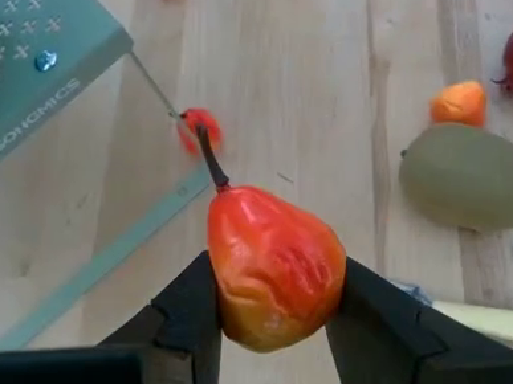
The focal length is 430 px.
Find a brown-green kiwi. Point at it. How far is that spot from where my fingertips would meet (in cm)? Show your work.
Where the fingertips would meet: at (273, 265), depth ≈ 11.0 cm
Brown-green kiwi: at (471, 178), depth ≈ 21.4 cm
Ahead = object depth − fingertip depth = 21.4 − 11.0 = 10.4 cm
Right of the fingertips ≈ 10.9 cm
Down from the fingertips ≈ -2.6 cm
Straight-line distance = √(ahead² + right² + down²) = √(10.4² + 10.9² + (-2.6)²) = 15.3 cm
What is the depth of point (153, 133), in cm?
31.7
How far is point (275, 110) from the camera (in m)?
0.301
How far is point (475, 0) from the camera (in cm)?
29.4
